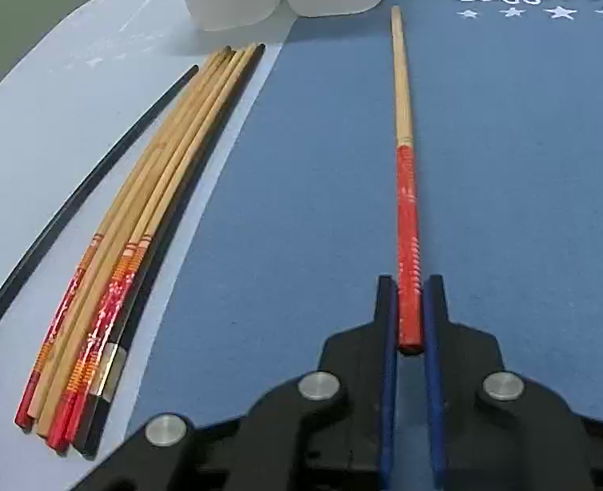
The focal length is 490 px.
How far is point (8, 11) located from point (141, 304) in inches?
62.55

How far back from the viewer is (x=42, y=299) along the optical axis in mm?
198

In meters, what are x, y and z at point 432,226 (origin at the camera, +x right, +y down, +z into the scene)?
(0.045, -0.006, 0.167)

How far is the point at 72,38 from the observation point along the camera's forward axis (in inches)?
16.19

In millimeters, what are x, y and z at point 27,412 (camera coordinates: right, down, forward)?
(-104, 64, 155)

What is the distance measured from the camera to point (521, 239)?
0.501 ft

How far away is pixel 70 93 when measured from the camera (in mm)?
325

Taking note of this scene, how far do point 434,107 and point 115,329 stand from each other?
0.531 ft

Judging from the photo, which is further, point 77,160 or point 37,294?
point 77,160

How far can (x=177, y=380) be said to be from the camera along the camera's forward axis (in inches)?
6.15

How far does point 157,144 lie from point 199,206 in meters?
0.055

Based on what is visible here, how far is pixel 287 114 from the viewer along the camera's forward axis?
9.09 inches

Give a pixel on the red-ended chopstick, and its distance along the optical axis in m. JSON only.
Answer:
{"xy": [405, 161], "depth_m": 0.181}

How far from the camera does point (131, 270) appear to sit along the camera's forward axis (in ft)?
0.616

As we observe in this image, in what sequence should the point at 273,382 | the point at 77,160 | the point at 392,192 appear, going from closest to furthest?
the point at 273,382 → the point at 392,192 → the point at 77,160

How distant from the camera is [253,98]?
249 millimetres

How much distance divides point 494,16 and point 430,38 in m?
0.044

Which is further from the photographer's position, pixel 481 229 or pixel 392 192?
pixel 392 192
